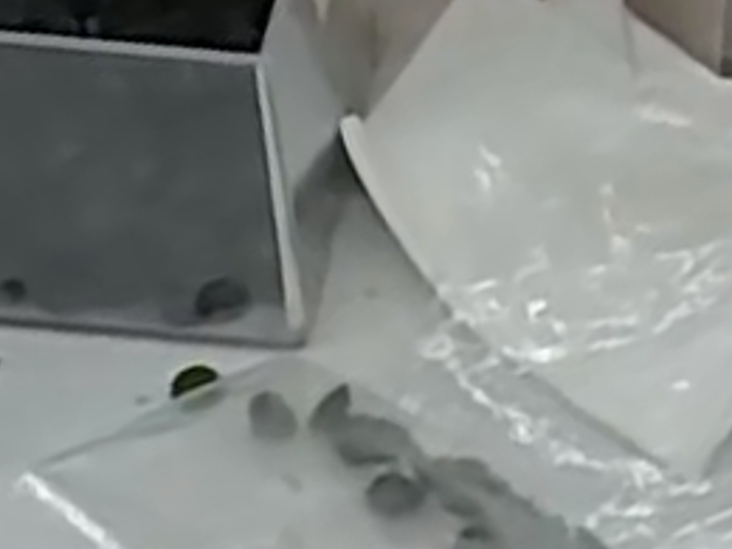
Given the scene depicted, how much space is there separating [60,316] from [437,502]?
75mm

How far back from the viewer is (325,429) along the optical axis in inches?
11.95

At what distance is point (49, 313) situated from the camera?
0.32 metres

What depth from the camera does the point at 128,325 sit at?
320mm

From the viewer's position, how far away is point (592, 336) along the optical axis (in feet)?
0.97

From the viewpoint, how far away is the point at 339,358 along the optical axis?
31.2cm

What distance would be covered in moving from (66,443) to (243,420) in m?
0.03

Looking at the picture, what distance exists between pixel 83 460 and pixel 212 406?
0.85 inches

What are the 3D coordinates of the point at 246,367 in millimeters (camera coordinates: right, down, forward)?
(-19, 15, 314)

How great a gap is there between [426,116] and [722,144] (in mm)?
56

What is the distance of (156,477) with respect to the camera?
301 millimetres

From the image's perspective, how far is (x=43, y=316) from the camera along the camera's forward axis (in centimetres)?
32.3

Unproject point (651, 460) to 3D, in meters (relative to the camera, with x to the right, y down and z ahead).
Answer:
(0.045, 0.030, 0.294)

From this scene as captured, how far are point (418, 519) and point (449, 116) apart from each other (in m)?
0.08

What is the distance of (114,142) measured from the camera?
1.011ft

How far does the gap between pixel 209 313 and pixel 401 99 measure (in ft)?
0.17

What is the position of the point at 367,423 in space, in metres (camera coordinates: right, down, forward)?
(0.000, 0.024, 0.303)

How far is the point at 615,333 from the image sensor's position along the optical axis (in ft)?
0.96
